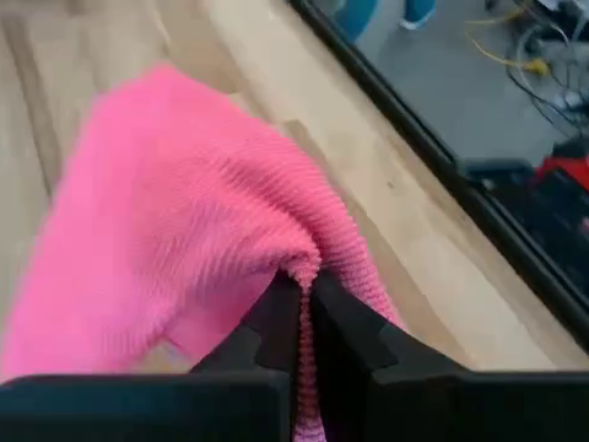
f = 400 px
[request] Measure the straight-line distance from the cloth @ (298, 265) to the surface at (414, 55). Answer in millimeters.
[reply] 2270 mm
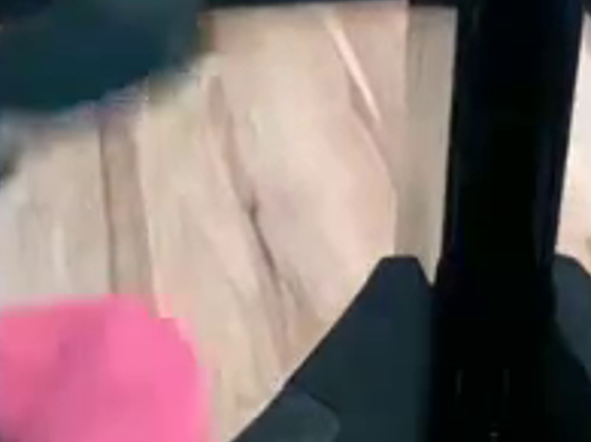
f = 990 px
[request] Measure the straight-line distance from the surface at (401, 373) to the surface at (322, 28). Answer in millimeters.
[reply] 584 mm
